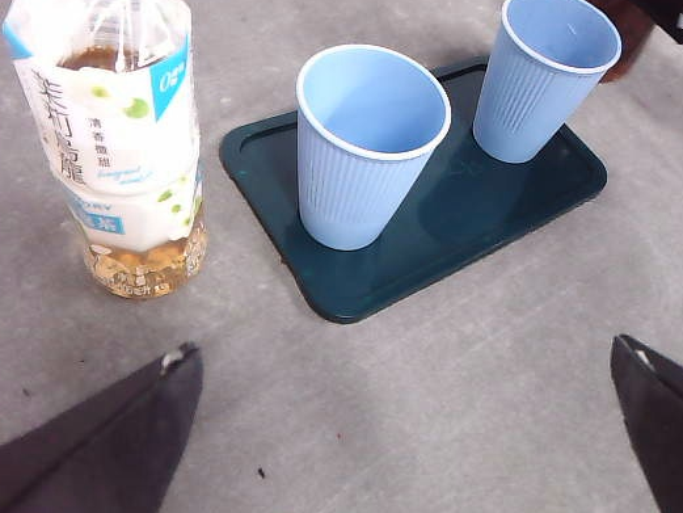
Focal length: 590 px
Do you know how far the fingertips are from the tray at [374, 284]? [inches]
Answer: 9.9 in
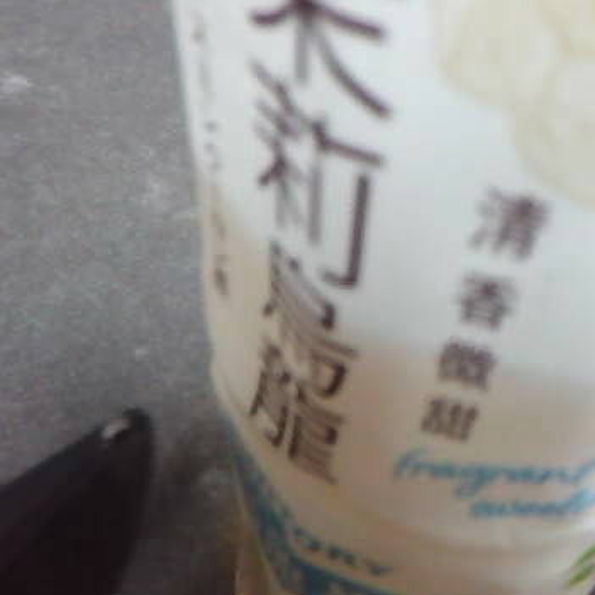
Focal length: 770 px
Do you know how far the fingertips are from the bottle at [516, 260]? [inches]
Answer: 3.0 in
